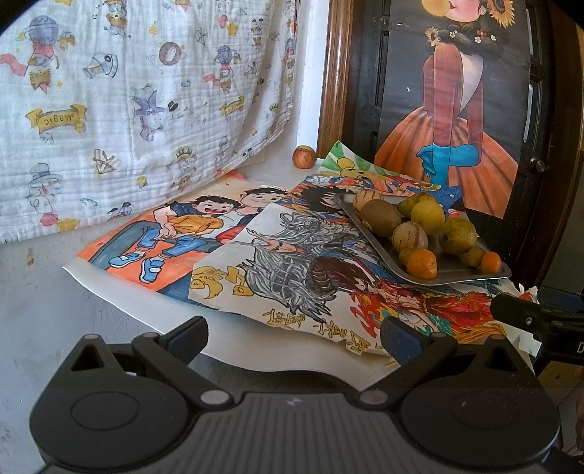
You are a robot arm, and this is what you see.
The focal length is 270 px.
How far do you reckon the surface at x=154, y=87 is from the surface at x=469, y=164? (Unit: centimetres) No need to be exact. 103 cm
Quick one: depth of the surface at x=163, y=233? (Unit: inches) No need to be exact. 12 in
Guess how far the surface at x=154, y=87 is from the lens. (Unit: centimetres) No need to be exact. 26 cm
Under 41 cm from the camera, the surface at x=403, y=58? No
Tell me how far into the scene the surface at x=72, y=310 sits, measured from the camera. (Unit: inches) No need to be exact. 7 in
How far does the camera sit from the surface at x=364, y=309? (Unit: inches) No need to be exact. 9 in
